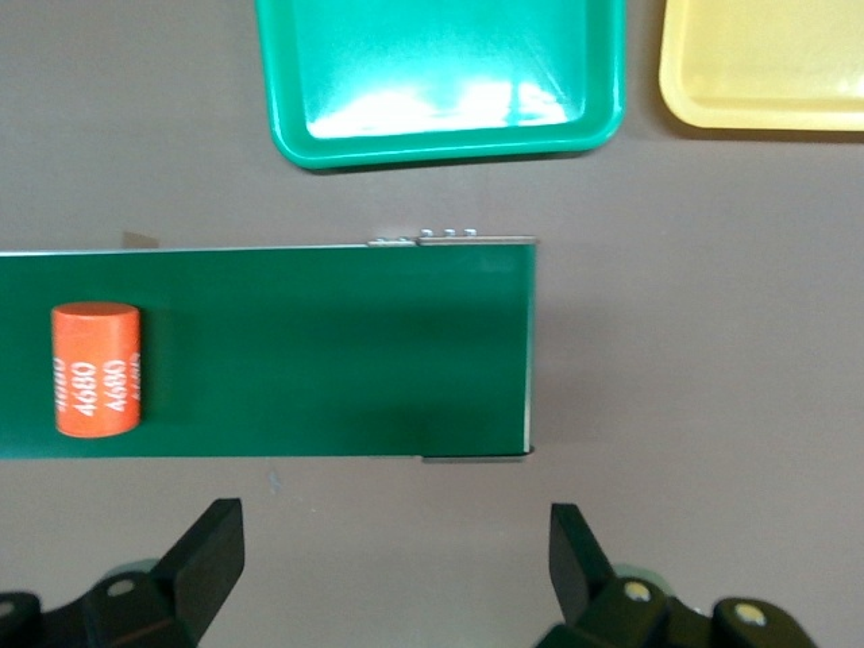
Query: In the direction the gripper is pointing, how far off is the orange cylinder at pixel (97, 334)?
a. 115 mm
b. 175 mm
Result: b. 175 mm
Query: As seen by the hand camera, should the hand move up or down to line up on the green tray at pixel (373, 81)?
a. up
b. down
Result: a. up
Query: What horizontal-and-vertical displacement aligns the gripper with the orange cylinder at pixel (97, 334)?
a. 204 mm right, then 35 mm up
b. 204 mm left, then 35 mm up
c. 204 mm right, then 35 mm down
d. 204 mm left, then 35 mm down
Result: b. 204 mm left, then 35 mm up
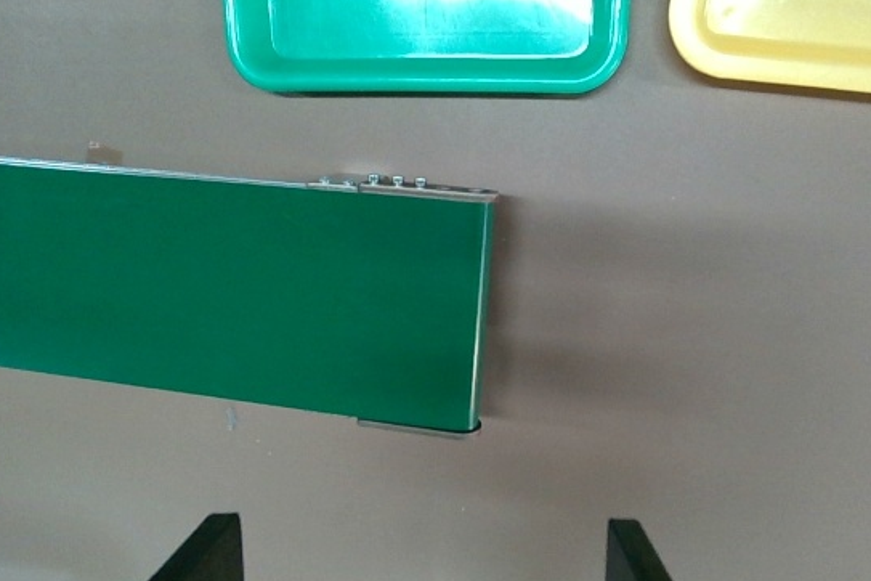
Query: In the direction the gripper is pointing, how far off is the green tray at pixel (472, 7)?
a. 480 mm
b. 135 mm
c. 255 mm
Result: c. 255 mm
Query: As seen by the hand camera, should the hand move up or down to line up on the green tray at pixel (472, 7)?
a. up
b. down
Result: a. up
